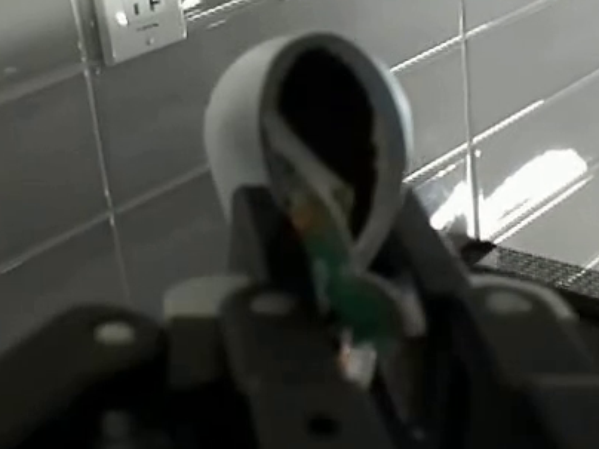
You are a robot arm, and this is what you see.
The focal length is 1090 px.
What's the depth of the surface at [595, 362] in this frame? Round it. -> That's 5 in.
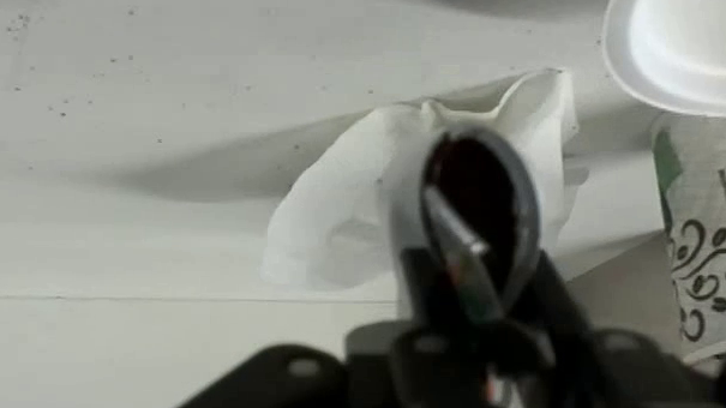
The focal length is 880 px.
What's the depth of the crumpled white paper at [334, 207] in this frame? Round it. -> That's 16 in.
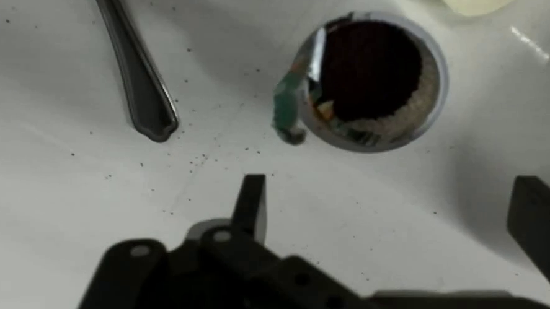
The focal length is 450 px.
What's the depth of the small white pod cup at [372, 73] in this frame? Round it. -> That's 6 in.
